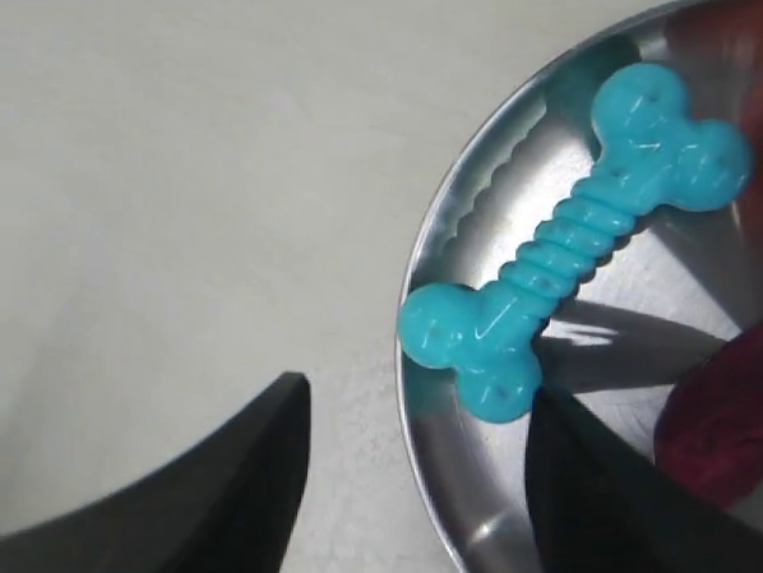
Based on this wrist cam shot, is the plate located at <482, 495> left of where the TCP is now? Nope.
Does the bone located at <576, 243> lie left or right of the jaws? Right.
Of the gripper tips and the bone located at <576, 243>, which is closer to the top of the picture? The bone located at <576, 243>.
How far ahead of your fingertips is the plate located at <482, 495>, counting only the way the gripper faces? 0.091 meters.
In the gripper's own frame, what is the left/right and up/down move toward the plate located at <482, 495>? Right 0.028 meters, then down 0.090 meters.
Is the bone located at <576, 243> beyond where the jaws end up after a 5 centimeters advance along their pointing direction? Yep.
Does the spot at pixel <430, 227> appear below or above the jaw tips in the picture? Above.
